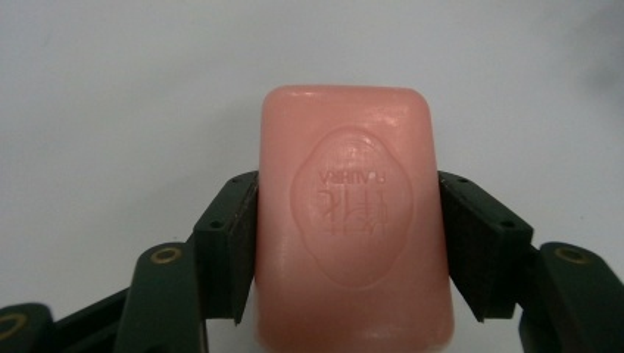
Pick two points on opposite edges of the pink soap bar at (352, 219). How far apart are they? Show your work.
True size ~ 4.6 cm
Opposite edges: (259, 219), (440, 219)
Size in the image = 440 - 259 = 181 px
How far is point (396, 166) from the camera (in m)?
0.079
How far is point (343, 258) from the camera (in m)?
0.074
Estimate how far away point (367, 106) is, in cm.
8.2
